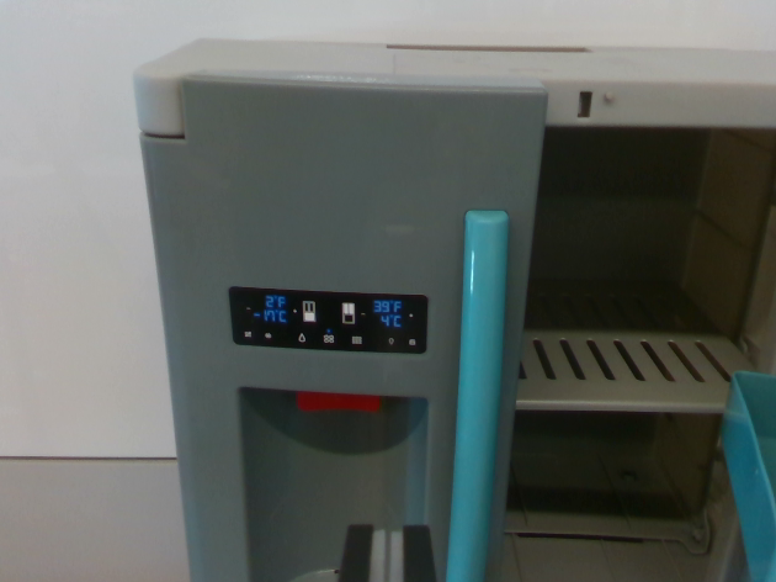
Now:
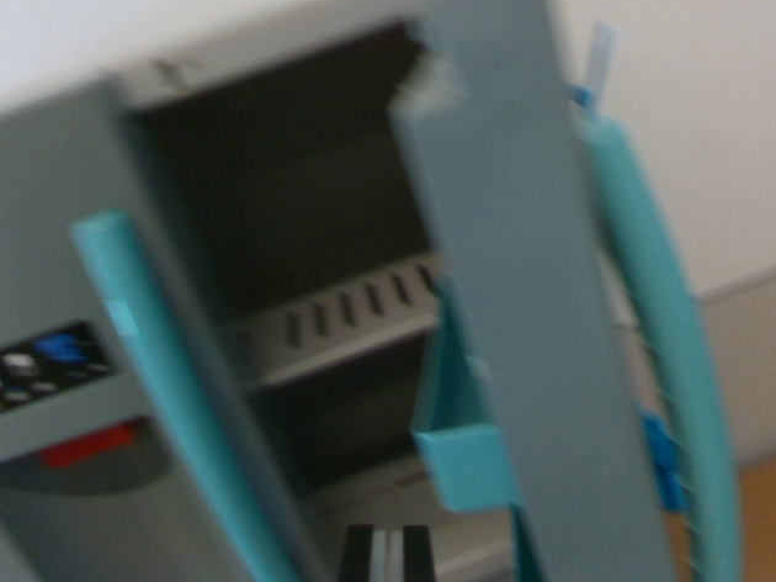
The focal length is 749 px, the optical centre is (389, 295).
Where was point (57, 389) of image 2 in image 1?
[364, 346]
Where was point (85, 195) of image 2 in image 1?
[488, 190]
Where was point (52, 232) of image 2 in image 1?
[442, 211]
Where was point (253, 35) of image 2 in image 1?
[679, 98]
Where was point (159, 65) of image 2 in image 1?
[585, 96]
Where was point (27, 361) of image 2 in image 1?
[354, 313]
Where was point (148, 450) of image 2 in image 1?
[386, 425]
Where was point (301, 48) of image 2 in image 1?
[715, 126]
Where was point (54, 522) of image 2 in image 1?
[278, 458]
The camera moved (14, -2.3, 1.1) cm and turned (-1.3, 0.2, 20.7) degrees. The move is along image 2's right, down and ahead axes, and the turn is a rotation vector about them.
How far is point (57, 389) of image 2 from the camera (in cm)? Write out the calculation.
Same point in image 1: (364, 346)
Lens distortion: small
With the camera's turn undone = (364, 346) rotated by (1.3, -0.2, -20.7) degrees = (378, 335)
Disparity in x = 378 - 57 = 321 px
Pixels from centre = 378 - 389 = -11 px
Depth = (focal length * move right - pixels from centre * move ahead) / disparity = (749 * 14 - (-11) * 1.1) / 321 = (10486 - (-12.1)) / 321 = 10498.1 / 321 = 32.7 cm
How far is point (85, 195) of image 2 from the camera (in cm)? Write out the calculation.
Same point in image 1: (488, 190)
Lens distortion: small
With the camera's turn undone = (488, 190) rotated by (1.3, -0.2, -20.7) degrees = (439, 145)
Disparity in x = 439 - 85 = 354 px
Pixels from centre = 439 - 389 = 50 px
Depth = (focal length * move right - pixels from centre * move ahead) / disparity = (749 * 14 - 50 * 1.1) / 354 = (10486 - 55) / 354 = 10431 / 354 = 29.5 cm
